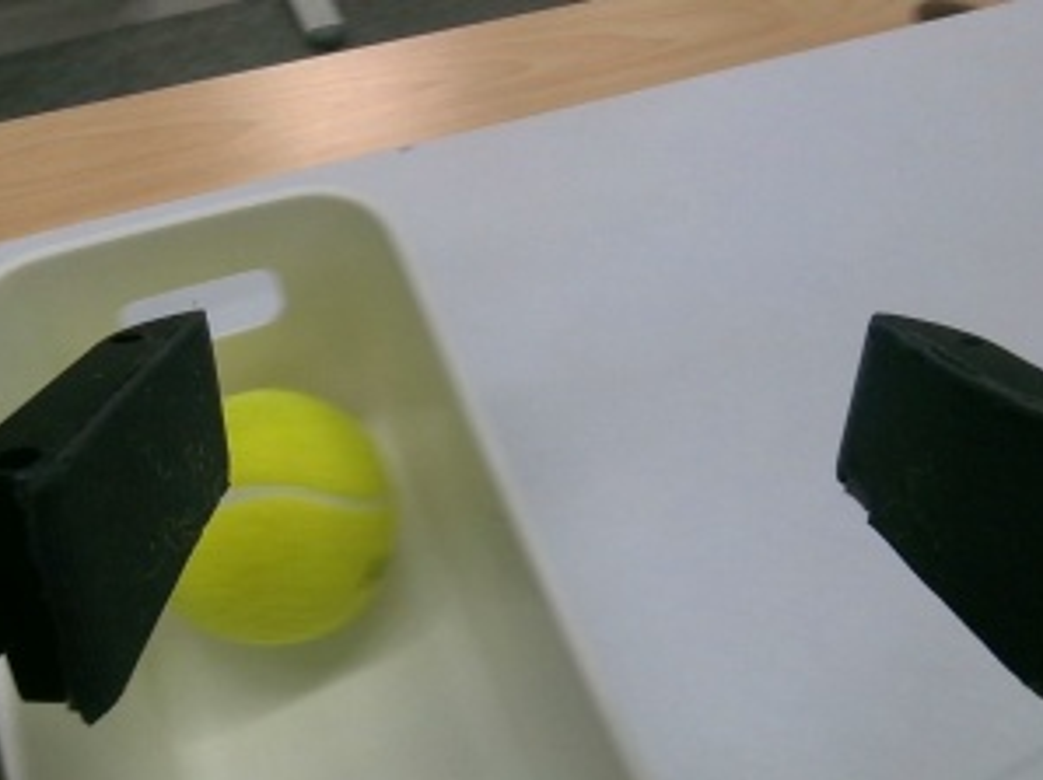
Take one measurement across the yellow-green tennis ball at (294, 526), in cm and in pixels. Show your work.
Actual span ≈ 6.3 cm
Edges: (265, 641), (327, 404)
Span in pixels = √((327 - 265)² + (641 - 404)²) = 245 px
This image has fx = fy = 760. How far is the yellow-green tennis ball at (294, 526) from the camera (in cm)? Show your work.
Distance = focal length · actual span / span in pixels = 760 · 6.3 / 245 = 19.5 cm
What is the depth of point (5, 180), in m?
0.344
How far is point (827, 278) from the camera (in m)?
0.309
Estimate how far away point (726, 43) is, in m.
0.423
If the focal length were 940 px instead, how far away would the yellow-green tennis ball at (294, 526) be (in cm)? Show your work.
Distance = focal length · actual span / span in pixels = 940 · 6.3 / 245 = 24.2 cm
